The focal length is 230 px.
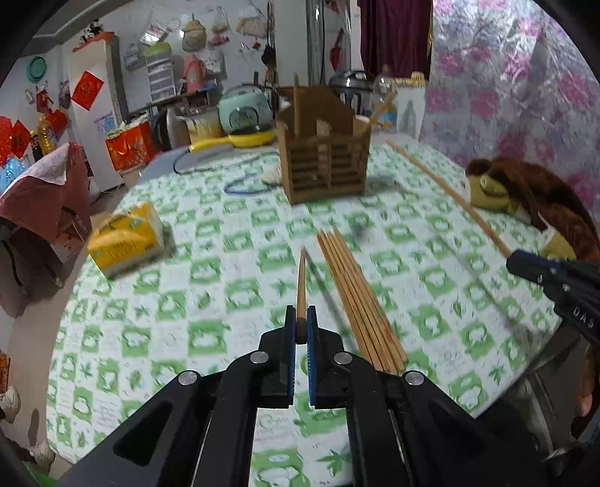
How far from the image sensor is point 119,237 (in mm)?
257

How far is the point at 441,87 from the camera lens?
0.537 meters

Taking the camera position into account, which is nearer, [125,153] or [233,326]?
[233,326]

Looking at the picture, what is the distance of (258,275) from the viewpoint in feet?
0.915

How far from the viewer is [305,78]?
5.928ft

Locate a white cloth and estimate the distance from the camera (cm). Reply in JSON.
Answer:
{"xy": [272, 174], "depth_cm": 44.3}

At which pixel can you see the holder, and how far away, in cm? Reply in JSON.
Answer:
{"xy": [324, 165], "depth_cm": 35.5}

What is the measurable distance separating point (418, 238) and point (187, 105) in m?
2.076

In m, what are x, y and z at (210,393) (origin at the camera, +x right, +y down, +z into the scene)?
(-0.030, 0.046, 0.062)

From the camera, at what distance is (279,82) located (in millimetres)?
1799

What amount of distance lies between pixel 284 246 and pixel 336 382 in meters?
0.253

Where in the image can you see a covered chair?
[41, 194]

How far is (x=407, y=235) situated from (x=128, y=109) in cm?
277.3

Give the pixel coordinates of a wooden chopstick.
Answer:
[301,281]

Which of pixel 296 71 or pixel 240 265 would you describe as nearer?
pixel 240 265

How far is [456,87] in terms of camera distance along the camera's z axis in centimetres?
48.4

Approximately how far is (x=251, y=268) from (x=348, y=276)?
12.0cm

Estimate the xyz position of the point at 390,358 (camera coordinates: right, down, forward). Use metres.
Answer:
(0.086, 0.099, 0.193)

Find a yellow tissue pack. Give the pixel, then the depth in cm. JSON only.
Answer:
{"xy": [126, 240], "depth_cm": 26.1}

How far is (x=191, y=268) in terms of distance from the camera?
28.9 centimetres

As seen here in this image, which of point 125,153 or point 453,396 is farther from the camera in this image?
point 125,153

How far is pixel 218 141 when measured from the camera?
62.4cm
